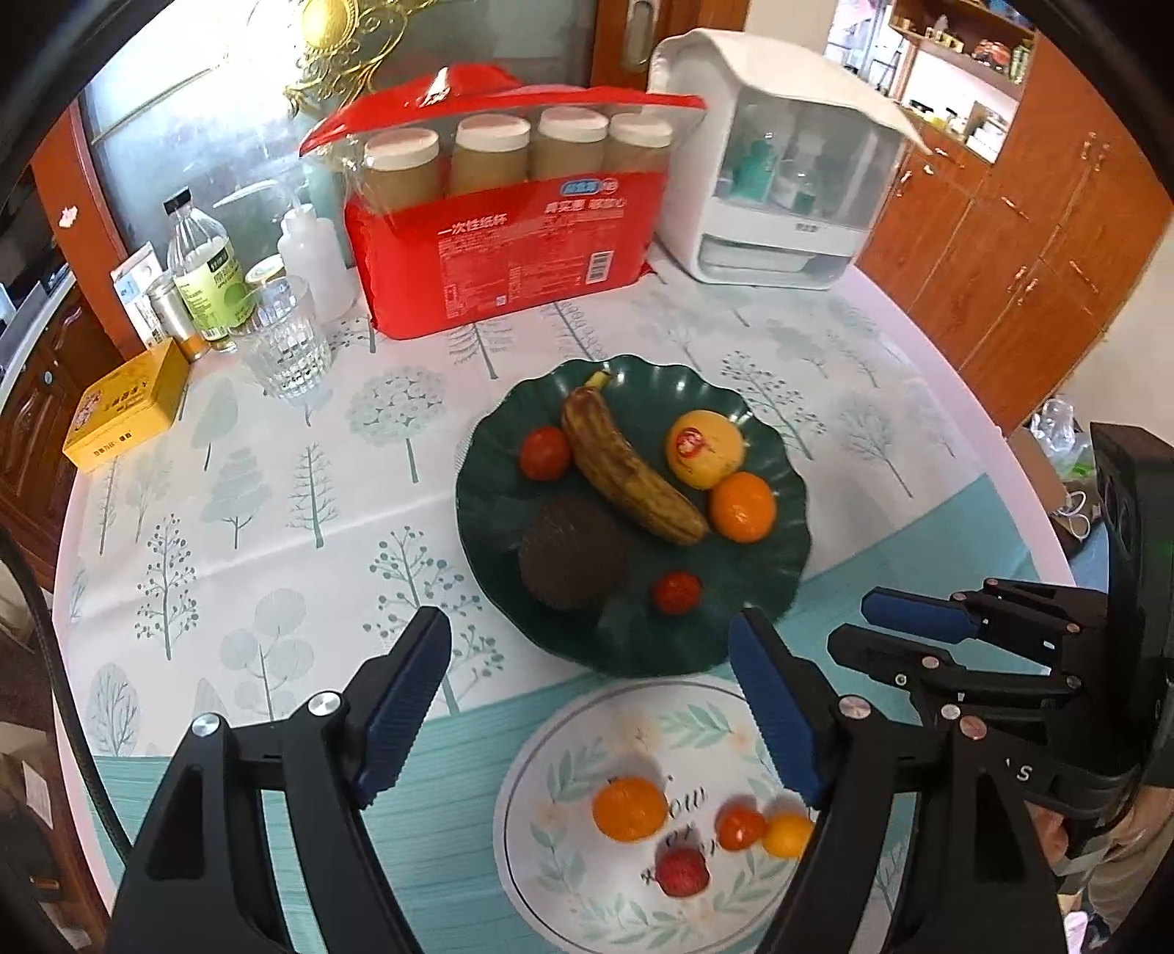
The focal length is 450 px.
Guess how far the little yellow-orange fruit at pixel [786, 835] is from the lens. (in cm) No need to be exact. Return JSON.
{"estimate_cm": 19}

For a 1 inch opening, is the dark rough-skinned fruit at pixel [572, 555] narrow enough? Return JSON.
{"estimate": false}

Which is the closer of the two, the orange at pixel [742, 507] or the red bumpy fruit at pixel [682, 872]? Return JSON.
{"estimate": "red bumpy fruit"}

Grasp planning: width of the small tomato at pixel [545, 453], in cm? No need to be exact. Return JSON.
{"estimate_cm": 3}

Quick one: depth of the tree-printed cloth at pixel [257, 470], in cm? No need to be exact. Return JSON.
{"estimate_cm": 30}

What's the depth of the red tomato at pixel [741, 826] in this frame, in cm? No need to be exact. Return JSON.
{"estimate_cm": 19}

